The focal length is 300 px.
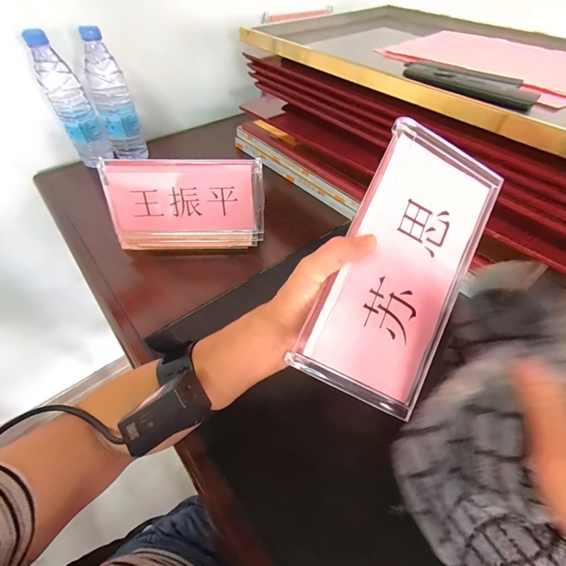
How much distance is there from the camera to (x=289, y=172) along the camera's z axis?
599 mm

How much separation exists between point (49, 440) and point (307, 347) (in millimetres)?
227

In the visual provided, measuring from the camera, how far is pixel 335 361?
0.21 metres

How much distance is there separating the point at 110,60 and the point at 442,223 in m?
0.67

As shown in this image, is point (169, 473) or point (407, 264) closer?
point (407, 264)

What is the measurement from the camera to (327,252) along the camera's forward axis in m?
0.21

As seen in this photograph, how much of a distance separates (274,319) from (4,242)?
67.8 centimetres

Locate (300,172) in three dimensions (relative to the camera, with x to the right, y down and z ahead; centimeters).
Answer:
(3.4, -21.2, 57.6)

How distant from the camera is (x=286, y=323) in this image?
233mm

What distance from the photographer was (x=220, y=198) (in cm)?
42.2

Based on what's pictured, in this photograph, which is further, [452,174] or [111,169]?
[111,169]

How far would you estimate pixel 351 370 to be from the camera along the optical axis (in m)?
0.22

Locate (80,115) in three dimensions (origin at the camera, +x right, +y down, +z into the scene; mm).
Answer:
(-415, -344, 614)

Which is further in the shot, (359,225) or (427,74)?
(427,74)

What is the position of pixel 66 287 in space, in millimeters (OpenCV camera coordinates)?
(-592, 12, 820)

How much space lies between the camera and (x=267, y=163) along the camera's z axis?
0.64m

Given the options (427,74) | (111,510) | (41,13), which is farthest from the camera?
(111,510)

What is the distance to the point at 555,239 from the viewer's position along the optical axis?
1.077 feet

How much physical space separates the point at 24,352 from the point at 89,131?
0.62m

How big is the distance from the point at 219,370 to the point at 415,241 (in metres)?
0.19

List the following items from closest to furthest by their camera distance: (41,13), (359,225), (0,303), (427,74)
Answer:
1. (359,225)
2. (427,74)
3. (41,13)
4. (0,303)

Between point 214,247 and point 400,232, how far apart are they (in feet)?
1.00

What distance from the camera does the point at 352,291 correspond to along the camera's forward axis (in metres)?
0.22
